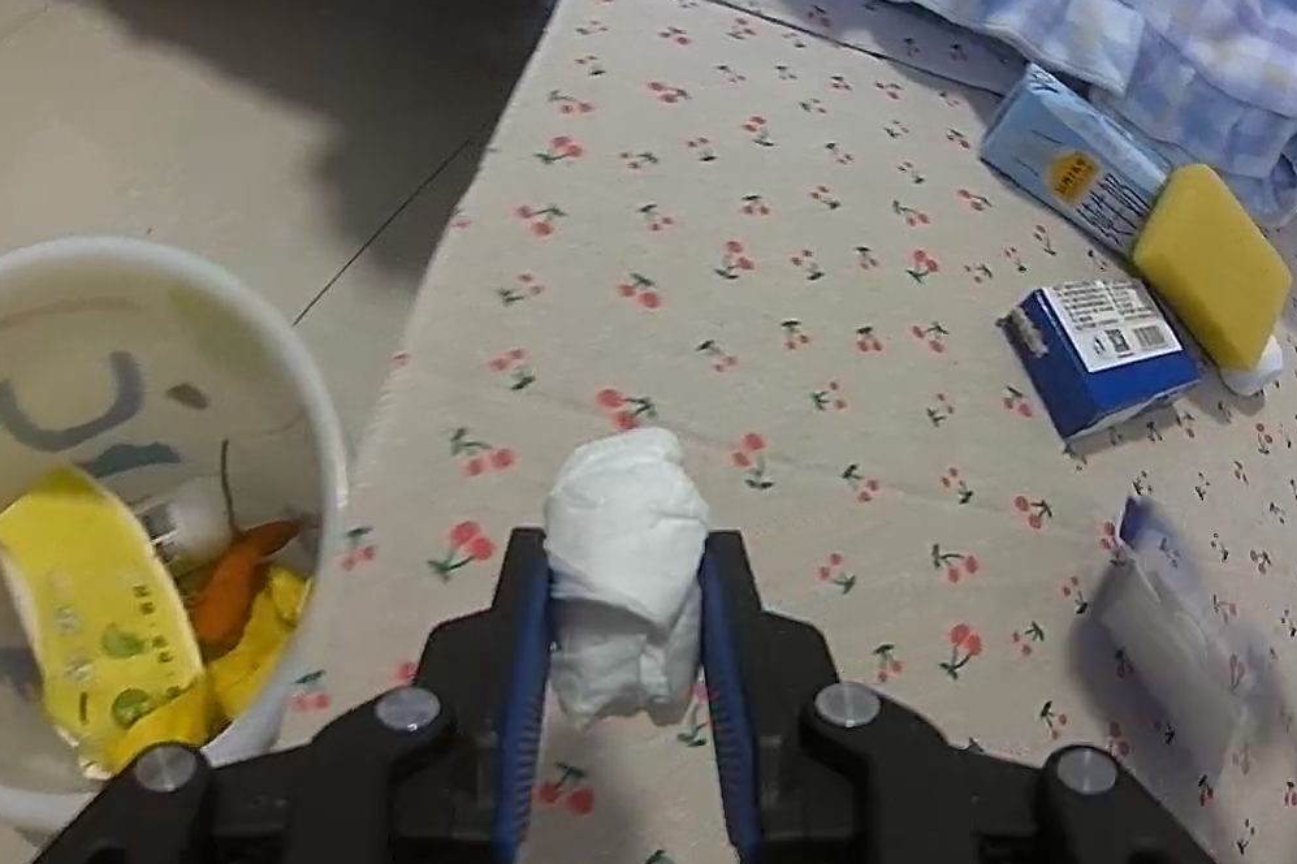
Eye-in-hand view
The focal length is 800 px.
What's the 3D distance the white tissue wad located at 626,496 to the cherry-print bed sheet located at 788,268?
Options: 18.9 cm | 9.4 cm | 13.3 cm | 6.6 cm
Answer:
18.9 cm
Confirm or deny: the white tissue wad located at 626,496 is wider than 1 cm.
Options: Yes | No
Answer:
Yes
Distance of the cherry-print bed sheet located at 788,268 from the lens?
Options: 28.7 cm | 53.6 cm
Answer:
28.7 cm
